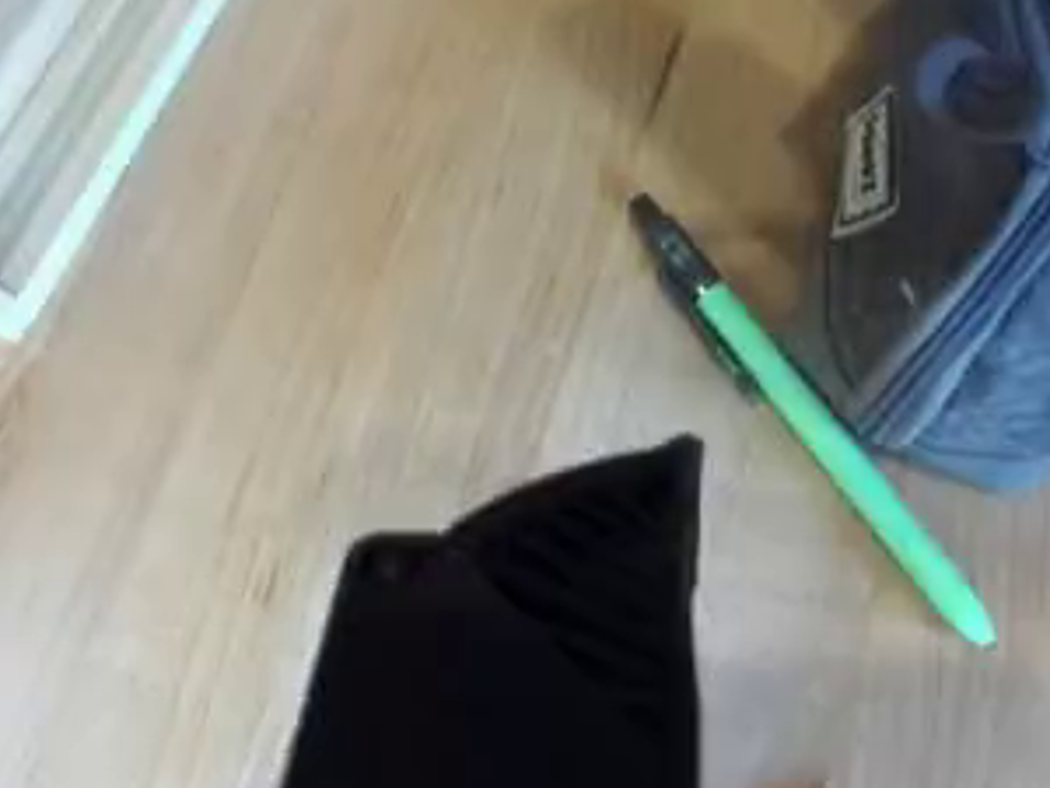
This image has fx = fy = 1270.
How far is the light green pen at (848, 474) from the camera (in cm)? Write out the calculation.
Actual size ≈ 14.5 cm
Edge pixels: (631, 209), (986, 643)
Apparent size = √((986 - 631)² + (643 - 209)²) = 561 px
Depth = focal length × actual size / apparent size = 1270 × 14.5 / 561 = 32.8 cm
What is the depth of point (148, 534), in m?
0.327
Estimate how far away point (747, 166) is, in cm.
35.3
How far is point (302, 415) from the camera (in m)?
0.335
